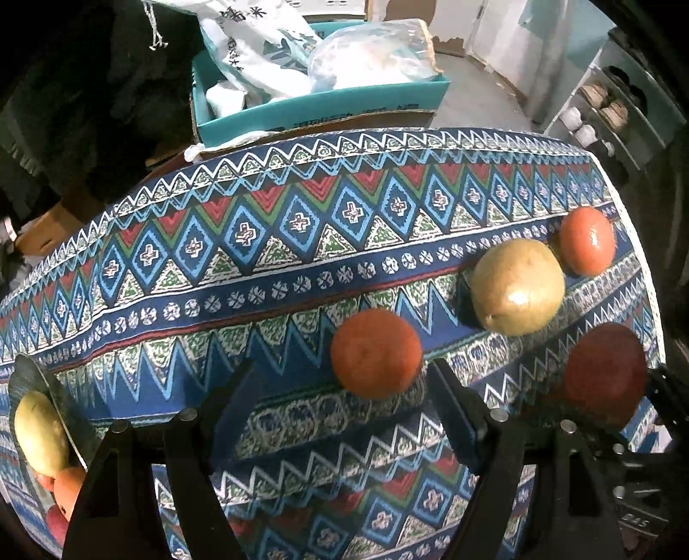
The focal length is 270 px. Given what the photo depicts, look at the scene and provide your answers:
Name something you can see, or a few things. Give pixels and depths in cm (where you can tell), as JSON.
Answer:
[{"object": "orange", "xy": [376, 353], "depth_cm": 11.8}, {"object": "plate", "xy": [55, 399]}, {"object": "patterned counter", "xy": [302, 266], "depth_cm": 16.4}]

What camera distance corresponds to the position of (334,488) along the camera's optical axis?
4.94 inches

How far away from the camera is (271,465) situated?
0.12 meters

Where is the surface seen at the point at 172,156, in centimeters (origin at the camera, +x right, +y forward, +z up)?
(-41.7, 48.9, 33.0)

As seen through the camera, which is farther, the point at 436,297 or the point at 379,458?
the point at 436,297

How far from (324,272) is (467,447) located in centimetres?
12.7

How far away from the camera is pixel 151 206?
148mm

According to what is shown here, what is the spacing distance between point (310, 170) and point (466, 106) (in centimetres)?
107.4

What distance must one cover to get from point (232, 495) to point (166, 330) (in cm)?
10.6

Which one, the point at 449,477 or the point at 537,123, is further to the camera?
the point at 537,123

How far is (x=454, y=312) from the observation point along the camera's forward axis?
0.17 m

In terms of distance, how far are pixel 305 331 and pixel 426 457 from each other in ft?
0.37

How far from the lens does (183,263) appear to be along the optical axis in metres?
0.15

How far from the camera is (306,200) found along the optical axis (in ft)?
0.56

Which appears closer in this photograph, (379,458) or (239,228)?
(379,458)

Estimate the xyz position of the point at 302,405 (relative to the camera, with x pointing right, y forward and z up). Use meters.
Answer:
(-0.023, 0.140, -0.066)

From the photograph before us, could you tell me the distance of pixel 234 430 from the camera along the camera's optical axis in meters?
0.07

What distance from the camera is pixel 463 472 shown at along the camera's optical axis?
0.442 feet
